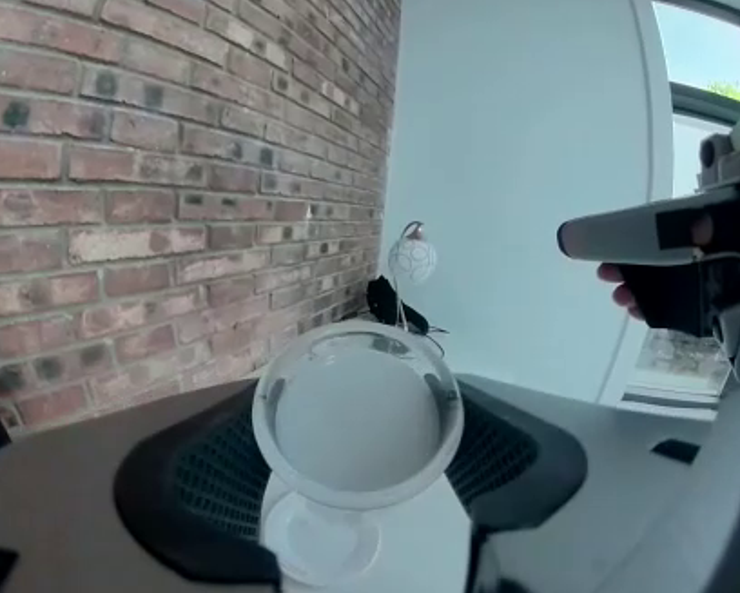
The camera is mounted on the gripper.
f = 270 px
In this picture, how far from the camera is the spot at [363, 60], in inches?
28.1 inches

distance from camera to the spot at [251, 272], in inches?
22.5 inches

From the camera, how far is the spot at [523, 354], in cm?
106.2 centimetres

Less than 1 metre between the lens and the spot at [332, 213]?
yep

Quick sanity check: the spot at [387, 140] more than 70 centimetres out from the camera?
yep

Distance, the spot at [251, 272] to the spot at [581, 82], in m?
1.297 metres

